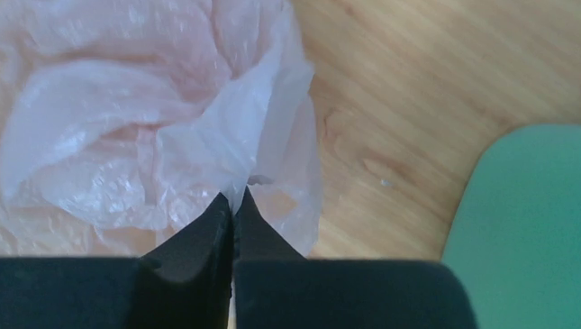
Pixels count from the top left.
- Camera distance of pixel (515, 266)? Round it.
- 23 centimetres
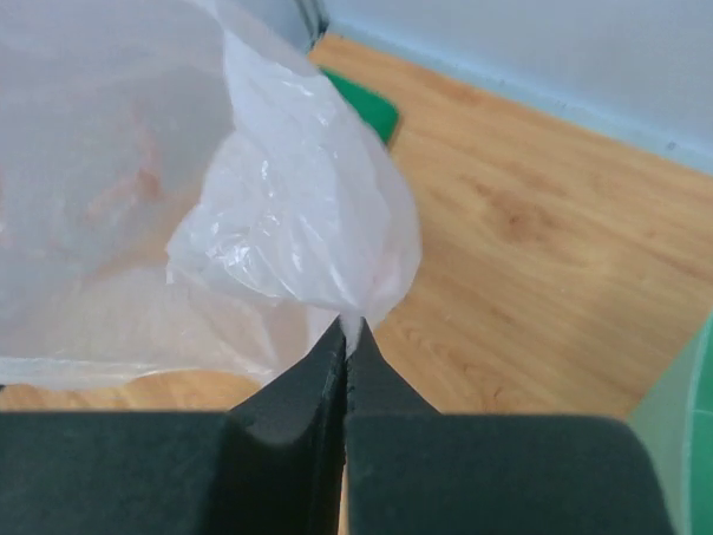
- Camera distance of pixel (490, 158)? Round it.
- 62 centimetres
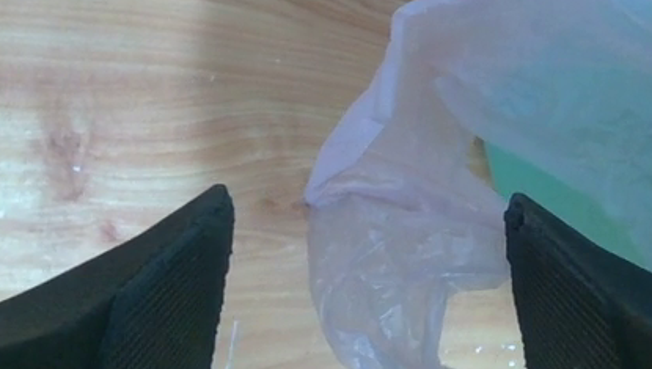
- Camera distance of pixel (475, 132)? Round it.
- 27 centimetres
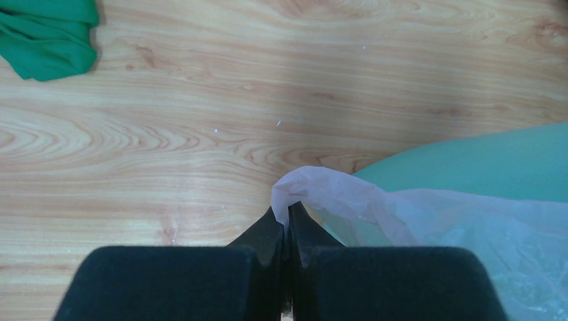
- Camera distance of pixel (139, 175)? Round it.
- 28 centimetres
